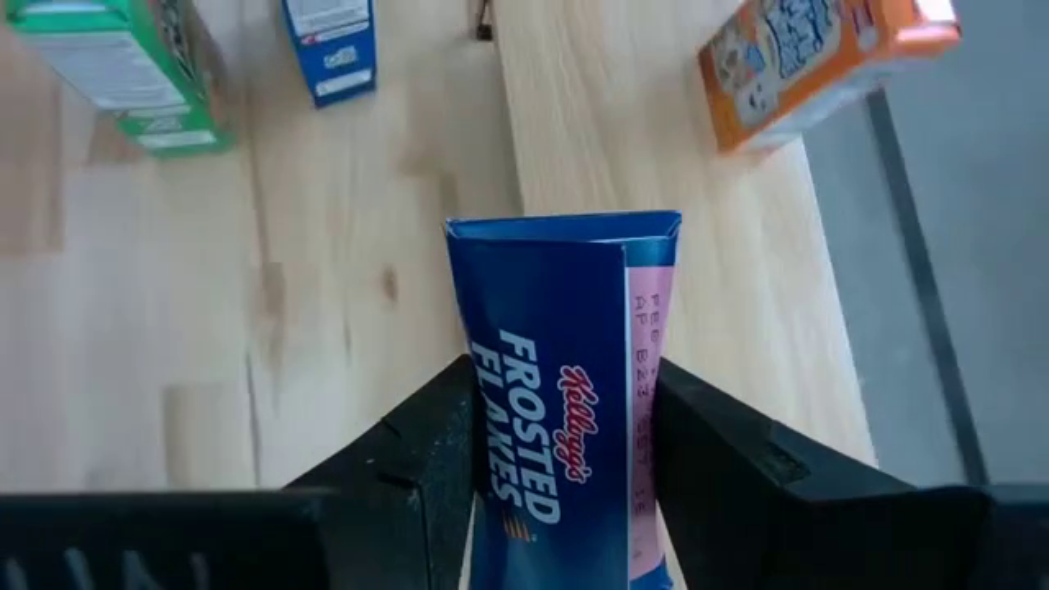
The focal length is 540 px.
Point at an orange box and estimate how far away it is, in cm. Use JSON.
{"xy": [803, 54], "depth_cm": 26.6}
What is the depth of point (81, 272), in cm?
28.9
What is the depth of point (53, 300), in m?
0.28
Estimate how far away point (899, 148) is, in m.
1.48
